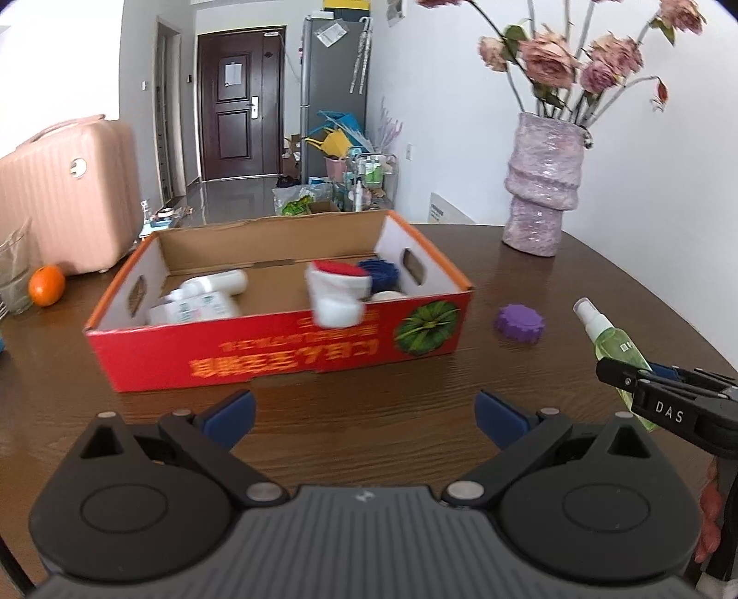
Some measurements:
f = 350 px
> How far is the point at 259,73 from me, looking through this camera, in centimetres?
358.1 centimetres.
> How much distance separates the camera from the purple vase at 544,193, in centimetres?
48.2 centimetres.
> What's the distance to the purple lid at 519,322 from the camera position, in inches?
13.6 inches.
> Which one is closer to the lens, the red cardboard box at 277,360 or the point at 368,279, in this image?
The red cardboard box at 277,360.
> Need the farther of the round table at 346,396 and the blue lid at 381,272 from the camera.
The blue lid.
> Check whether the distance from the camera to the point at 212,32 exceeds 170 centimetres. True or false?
True.
